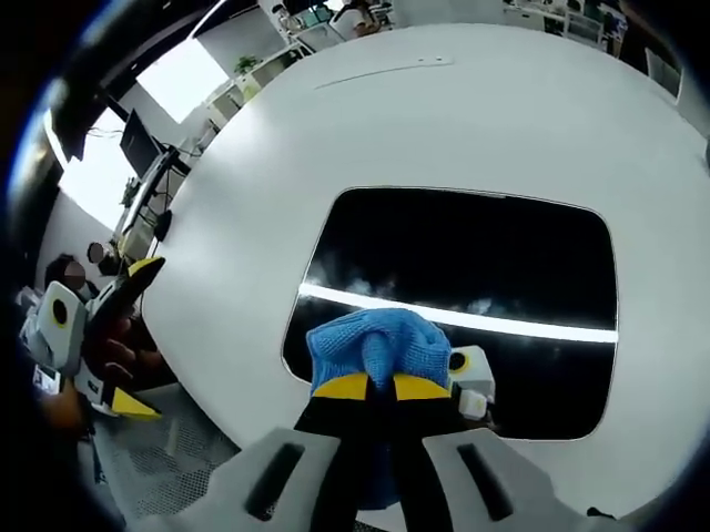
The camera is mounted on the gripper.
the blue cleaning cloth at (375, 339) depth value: 11 centimeters
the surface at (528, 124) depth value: 16 centimeters
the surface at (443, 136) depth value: 19 centimeters
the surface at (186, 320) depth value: 24 centimeters
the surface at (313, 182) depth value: 23 centimeters
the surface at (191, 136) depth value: 286 centimeters
